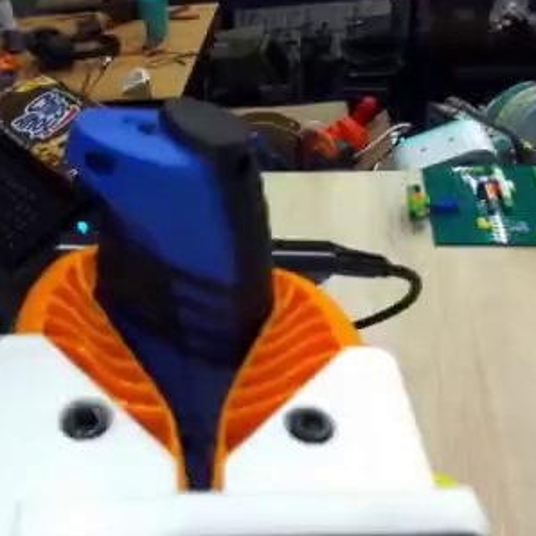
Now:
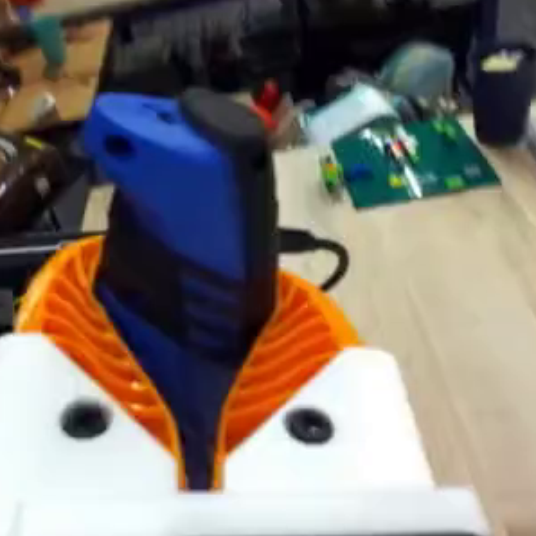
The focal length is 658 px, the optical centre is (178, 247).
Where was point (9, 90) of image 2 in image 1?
[106, 59]
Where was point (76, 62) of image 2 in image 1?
[176, 40]
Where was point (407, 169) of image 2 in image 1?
[498, 213]
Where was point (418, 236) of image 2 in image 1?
[496, 285]
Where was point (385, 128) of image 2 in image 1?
[482, 166]
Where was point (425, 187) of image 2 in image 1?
[513, 235]
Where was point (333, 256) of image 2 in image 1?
[404, 286]
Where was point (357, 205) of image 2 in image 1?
[437, 240]
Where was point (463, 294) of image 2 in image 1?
[534, 355]
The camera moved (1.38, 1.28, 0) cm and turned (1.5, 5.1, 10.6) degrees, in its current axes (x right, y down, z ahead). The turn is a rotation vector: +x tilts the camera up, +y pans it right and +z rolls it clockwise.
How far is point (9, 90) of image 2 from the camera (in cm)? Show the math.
Same point in image 1: (106, 59)
Lens distortion: small
Corrected for the turn = (106, 59) rotated by (-1.5, -5.1, -10.6) degrees = (15, 97)
Shift in y = 97 - 90 = 7 px, too small to triangulate
Depth by eye: about 161.3 cm
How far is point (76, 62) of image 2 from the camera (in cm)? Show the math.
Same point in image 1: (176, 40)
Lens distortion: small
Corrected for the turn = (176, 40) rotated by (-1.5, -5.1, -10.6) degrees = (81, 67)
Shift in x = 81 - 76 = 5 px, too small to triangulate
Depth by eye: about 170.4 cm
